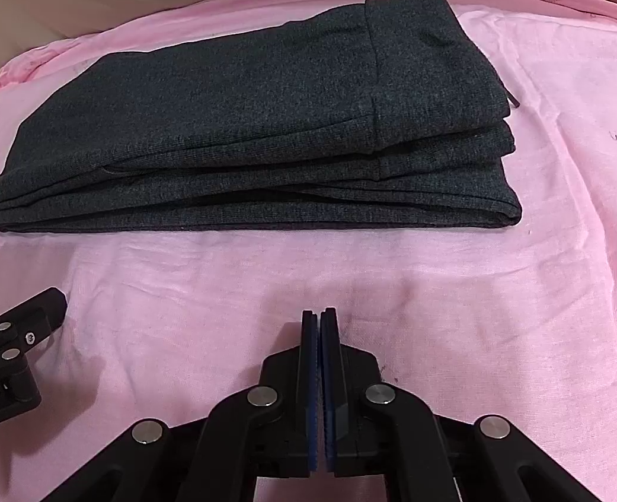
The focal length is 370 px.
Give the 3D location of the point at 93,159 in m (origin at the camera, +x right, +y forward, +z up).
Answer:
(-0.092, 0.136, 0.038)

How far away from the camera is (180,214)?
145 mm

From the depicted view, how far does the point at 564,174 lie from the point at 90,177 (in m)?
0.207

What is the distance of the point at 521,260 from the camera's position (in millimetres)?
109

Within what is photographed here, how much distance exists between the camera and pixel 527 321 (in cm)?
9.6

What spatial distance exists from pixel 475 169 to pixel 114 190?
0.146 m

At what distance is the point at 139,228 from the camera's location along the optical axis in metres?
0.150

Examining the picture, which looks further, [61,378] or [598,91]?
[598,91]

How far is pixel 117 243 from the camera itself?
5.87 inches

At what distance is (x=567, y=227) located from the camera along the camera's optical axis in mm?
115

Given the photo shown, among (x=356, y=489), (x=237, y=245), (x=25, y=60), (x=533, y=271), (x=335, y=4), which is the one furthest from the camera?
(x=25, y=60)

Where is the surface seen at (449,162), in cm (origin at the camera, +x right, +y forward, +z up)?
(4.9, 11.9, 3.0)

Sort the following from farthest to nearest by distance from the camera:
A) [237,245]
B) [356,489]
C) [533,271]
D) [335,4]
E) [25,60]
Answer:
[25,60] → [335,4] → [237,245] → [533,271] → [356,489]

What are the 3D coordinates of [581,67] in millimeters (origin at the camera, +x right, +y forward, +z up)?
(180, 172, 118)

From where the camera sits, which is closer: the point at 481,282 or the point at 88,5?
the point at 481,282

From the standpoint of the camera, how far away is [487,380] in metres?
0.089

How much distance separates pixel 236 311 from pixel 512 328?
8.6 centimetres

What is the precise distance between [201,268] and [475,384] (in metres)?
0.099

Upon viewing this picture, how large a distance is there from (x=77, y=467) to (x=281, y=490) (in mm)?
71

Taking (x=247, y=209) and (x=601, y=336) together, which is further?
(x=247, y=209)

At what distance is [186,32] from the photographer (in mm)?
303

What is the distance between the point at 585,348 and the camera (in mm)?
86

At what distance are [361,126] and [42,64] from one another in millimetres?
556
